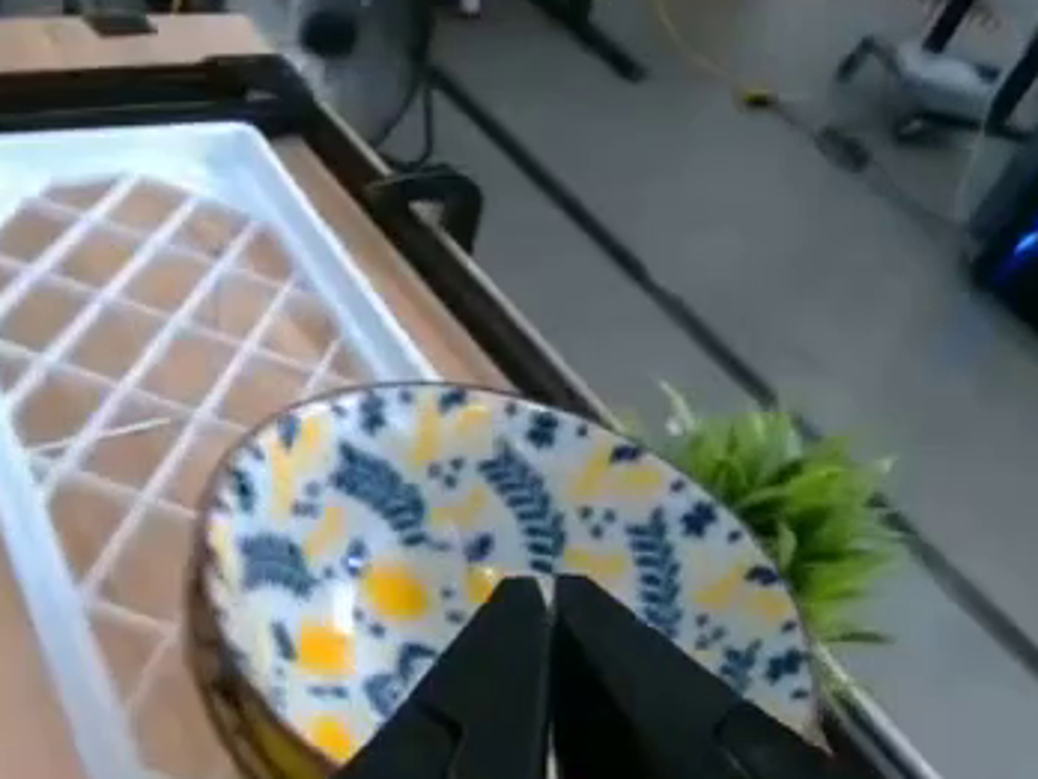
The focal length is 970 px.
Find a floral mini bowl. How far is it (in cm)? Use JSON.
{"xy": [407, 490], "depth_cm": 22.1}
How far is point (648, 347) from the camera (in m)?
2.232
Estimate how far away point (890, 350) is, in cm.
248.8
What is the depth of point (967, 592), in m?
1.891
